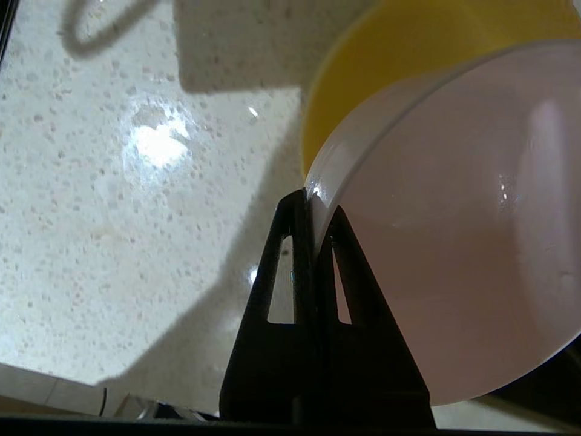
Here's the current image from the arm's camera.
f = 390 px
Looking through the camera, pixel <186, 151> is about 20 cm away.
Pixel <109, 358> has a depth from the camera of 26 cm.
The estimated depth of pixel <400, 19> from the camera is 19 cm.
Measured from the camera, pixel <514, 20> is 20 cm away.
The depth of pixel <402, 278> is 18 cm.
